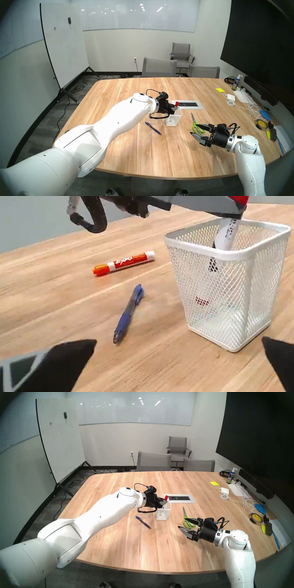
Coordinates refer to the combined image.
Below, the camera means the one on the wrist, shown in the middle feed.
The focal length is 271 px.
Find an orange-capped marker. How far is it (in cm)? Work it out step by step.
Position in the image: (124, 263)
Edge pixels: (93, 272), (154, 255)
Size in the image = √((154 - 93)² + (272 - 255)²) = 63 px
Real size ≈ 11.9 cm
Distance from the camera = focal length · real size / size in the image = 271 · 11.9 / 63 = 51.2 cm
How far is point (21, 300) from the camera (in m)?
0.426
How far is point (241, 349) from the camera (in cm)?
26.7
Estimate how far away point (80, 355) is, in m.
0.100
